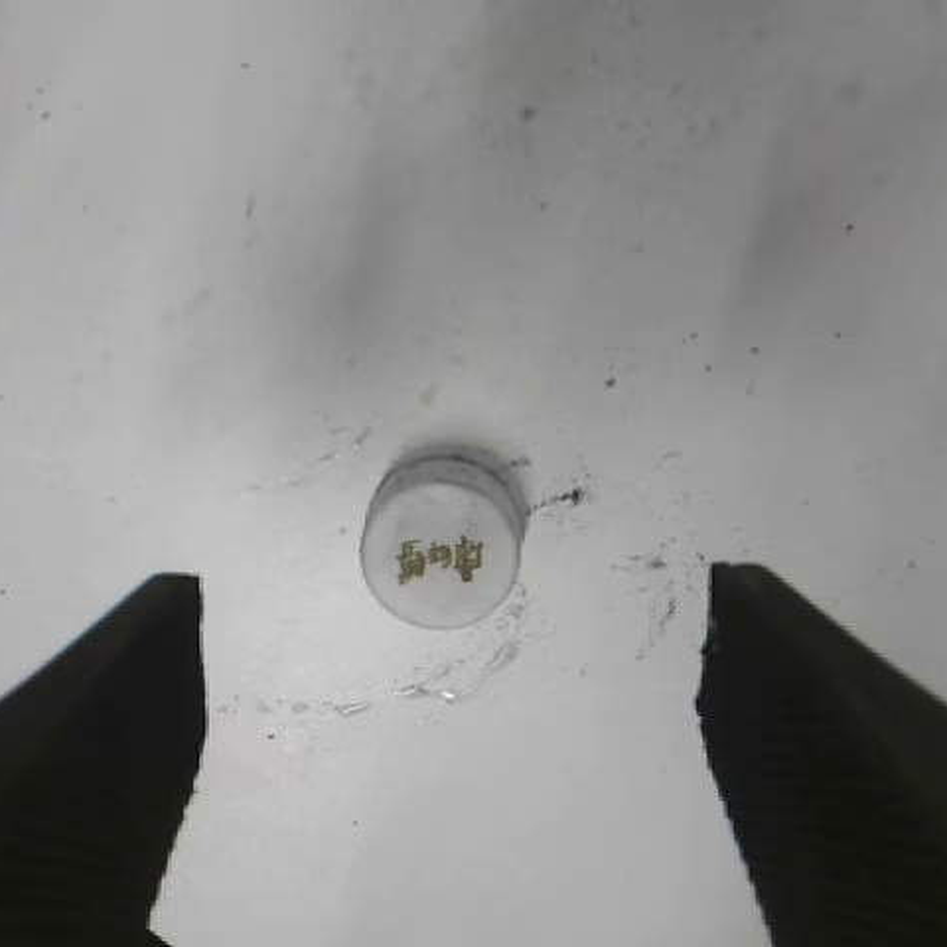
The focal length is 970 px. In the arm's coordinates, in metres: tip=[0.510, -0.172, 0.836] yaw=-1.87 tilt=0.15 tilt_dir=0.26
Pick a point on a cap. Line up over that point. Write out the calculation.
Cap: at (444, 545)
Spot straight below the gripper: (473, 502)
Error right in the picture ≈ -0.005 m
Error up in the picture ≈ -0.008 m
Picture right, in the arm's axes = (cos(yaw), sin(yaw)) = (cos(-1.87), sin(-1.87)) = (-0.295, -0.956)
Picture up, in the arm's axes = (-sin(yaw), cos(yaw)) = (0.956, -0.295)
Move = error right × picture right + error up × picture up = -0.005 × (-0.295, -0.956) + (-0.008) × (0.956, -0.295) = (-0.006, 0.007) m
Goal = tip + move = (0.510, -0.172) + (-0.006, 0.007) = (0.504, -0.165) m
Distance to move = √((-0.006)² + 0.007²) = 0.009 m
Lined up before moving (within 0.02 m)? 0.009 < 0.02, so yes
